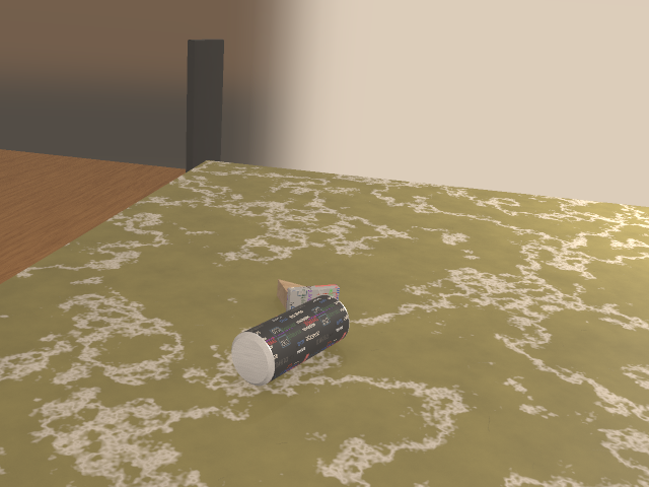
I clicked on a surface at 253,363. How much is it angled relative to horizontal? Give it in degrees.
90°
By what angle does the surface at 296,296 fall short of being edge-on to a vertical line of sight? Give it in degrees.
1°
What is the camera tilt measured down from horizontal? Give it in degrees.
18°
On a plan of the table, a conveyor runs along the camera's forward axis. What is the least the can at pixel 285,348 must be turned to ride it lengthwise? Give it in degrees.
34°
